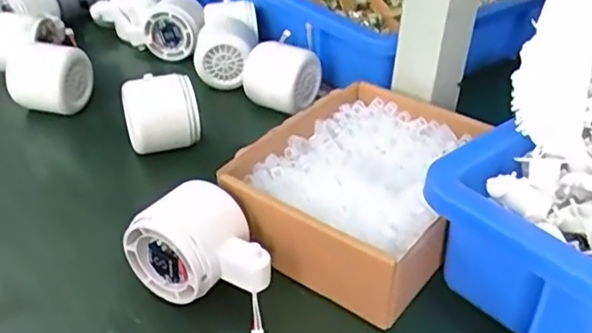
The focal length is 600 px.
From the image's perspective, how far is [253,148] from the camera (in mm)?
402

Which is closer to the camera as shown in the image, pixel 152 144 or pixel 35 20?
pixel 152 144

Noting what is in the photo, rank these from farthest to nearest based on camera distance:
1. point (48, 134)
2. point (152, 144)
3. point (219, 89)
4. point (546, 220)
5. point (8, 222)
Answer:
point (219, 89) → point (48, 134) → point (152, 144) → point (8, 222) → point (546, 220)

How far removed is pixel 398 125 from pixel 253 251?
0.568 feet

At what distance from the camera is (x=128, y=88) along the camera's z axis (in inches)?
19.11

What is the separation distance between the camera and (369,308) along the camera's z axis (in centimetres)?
33.9

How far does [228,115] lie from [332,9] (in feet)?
0.676

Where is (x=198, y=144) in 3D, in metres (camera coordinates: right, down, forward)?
(-0.081, -0.018, 0.493)

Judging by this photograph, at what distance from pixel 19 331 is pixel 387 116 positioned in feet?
0.940

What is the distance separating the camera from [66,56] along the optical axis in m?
0.513

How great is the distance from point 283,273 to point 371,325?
0.064m

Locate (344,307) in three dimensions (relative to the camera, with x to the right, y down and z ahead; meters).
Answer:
(0.029, 0.083, 0.351)

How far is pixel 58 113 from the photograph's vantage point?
531 millimetres

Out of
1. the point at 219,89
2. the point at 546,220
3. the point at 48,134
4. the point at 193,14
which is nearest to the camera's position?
the point at 546,220

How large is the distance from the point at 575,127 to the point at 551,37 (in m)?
0.054

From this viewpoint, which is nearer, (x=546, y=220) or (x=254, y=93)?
(x=546, y=220)

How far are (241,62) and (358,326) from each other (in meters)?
0.302

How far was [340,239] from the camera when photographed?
0.325 m

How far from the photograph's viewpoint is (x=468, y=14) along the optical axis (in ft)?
1.442

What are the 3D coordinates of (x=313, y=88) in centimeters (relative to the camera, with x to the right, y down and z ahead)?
(1.6, -7.1, 54.2)

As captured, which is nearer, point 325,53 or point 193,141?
point 193,141

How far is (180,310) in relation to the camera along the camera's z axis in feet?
1.152

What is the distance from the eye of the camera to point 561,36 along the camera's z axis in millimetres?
330
